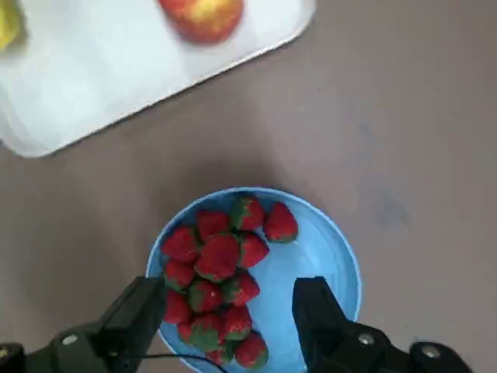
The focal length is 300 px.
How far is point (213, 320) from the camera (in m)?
0.264
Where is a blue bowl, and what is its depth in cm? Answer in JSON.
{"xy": [321, 252], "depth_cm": 28.6}
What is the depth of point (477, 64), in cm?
25.7
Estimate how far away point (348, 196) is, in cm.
28.2
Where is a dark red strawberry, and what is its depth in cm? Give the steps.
Pixel: (213, 223)
Edge pixels: (197, 226), (228, 226)
Span in pixels = 228 - 197 = 31 px
Actual span ≈ 2.8 cm
Distance from the camera = focal length · actual span / span in pixels = 300 · 2.8 / 31 = 27.1 cm
